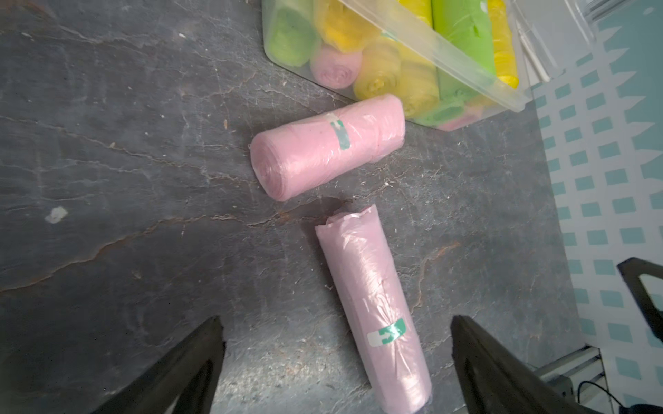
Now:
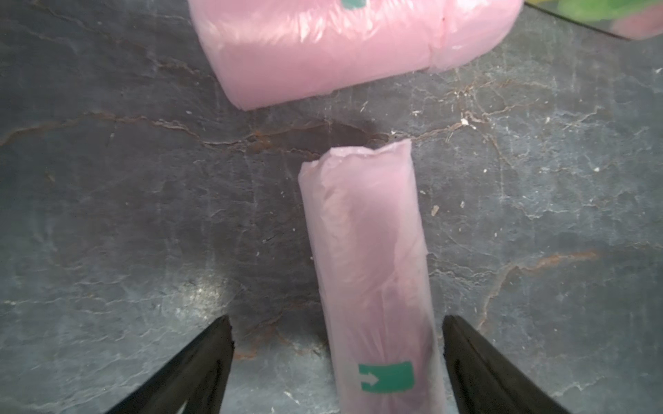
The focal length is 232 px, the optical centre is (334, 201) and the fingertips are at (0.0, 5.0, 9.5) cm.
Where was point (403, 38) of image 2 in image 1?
[362, 155]
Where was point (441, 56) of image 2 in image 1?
[375, 157]
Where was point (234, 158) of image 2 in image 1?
[268, 231]
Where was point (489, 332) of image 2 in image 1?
[424, 302]
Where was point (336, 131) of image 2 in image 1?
[324, 202]
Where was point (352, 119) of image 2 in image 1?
[331, 192]
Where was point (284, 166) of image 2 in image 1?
[299, 229]
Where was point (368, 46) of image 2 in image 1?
[349, 162]
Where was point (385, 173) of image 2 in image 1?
[370, 223]
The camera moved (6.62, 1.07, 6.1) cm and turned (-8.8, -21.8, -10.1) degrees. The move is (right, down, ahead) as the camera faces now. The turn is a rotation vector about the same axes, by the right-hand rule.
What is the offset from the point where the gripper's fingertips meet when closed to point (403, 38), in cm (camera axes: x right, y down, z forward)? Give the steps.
In image 1: (362, 155)
Lens distortion: small
Without the rotation = (362, 155) rotated by (8.8, 21.8, 10.1) degrees = (478, 122)
Parallax in y = 122 - 38 = 84 px
Pixels from centre = 122 - 201 = -79 px
Depth = (focal length * move down - pixels from centre * move ahead) / parallax = (232 * 1.07 - (-79) * 6.1) / 84 = (248.24 - (-481.9)) / 84 = 730.14 / 84 = 8.7 cm
Right of the camera: about 2.6 cm
Down from the camera: about -5.7 cm
Offset = (right, down, depth) - fingertips = (2.6, -5.7, 8.7) - (0.0, 5.0, 9.5) = (2.6, -10.7, -0.8) cm
Between the fingers? no
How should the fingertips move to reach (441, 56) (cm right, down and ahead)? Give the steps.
In image 1: (375, 157)
Lens distortion: small
Without the rotation = (375, 157) rotated by (8.8, 21.8, 10.1) degrees = (495, 126)
Parallax in y = 126 - 56 = 70 px
Pixels from centre = 126 - 201 = -75 px
Depth = (focal length * move down - pixels from centre * move ahead) / parallax = (232 * 1.07 - (-75) * 6.1) / 70 = (248.24 - (-457.5)) / 70 = 705.74 / 70 = 10.1 cm
Right of the camera: about 4.6 cm
Down from the camera: about -5.9 cm
Offset = (right, down, depth) - fingertips = (4.6, -5.9, 10.1) - (0.0, 5.0, 9.5) = (4.6, -10.9, 0.6) cm
Between the fingers? no
